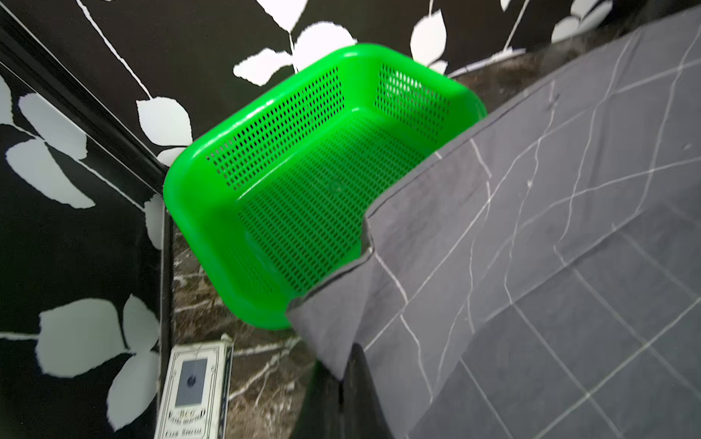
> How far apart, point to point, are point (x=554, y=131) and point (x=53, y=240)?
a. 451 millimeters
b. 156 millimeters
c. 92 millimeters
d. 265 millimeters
a
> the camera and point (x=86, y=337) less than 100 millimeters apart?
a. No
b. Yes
a
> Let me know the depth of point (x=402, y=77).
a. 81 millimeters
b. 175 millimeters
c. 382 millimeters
c
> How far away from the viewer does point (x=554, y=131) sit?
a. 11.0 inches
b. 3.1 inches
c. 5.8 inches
c
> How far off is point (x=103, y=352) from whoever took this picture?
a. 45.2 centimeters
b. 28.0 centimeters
b
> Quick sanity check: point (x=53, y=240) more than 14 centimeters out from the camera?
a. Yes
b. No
a
